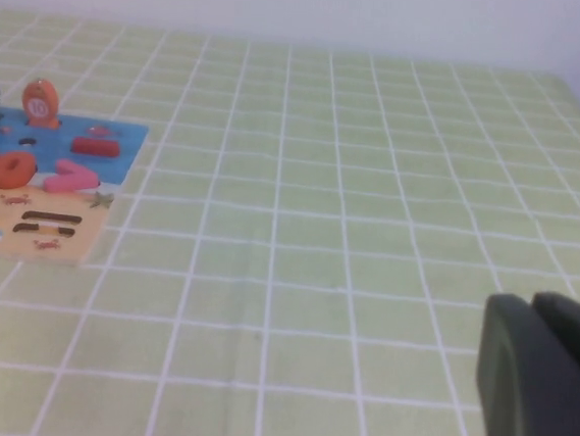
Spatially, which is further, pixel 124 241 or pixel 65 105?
pixel 65 105

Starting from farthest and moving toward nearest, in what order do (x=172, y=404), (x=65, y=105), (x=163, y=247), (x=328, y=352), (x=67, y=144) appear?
(x=65, y=105)
(x=67, y=144)
(x=163, y=247)
(x=328, y=352)
(x=172, y=404)

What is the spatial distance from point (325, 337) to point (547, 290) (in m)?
0.159

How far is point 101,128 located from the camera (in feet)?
1.636

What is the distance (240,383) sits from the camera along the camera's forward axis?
0.302 m

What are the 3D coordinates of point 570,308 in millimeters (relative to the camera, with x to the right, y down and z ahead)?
(48, 15, 106)

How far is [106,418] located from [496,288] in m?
0.245

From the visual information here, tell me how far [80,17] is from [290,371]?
1.899 feet

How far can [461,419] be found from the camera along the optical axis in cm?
29.9

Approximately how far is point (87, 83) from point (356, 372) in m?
0.401

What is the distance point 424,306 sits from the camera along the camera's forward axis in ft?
1.203

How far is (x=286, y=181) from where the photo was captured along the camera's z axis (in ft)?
1.554

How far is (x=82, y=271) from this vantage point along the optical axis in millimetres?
358

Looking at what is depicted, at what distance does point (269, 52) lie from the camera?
713 mm

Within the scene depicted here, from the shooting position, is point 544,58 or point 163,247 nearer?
point 163,247

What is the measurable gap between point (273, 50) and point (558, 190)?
362mm

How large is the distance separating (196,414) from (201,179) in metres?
0.214

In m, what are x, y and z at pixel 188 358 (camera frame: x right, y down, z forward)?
(-0.051, 0.071, 0.311)

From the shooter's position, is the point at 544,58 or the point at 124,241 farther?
the point at 544,58

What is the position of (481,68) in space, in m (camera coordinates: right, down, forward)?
(0.234, -0.182, 0.756)

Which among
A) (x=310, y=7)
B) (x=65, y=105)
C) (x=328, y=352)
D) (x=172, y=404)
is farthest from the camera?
(x=310, y=7)

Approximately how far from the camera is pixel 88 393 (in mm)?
287

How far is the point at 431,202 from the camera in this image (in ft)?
1.546
